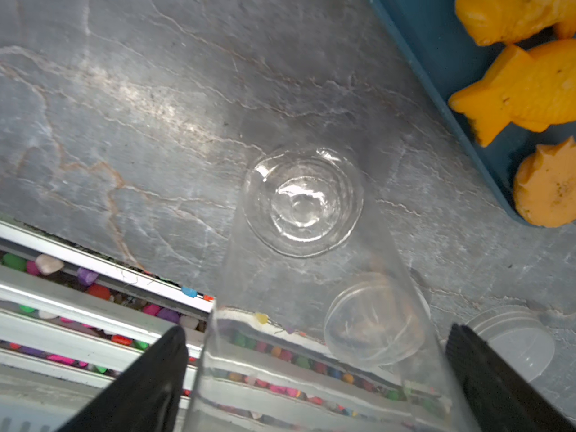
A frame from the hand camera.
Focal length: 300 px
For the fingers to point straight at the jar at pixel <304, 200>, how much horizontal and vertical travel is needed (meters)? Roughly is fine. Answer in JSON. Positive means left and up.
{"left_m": 0.01, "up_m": 0.01}
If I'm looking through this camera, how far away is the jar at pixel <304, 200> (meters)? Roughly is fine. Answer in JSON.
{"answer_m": 0.15}
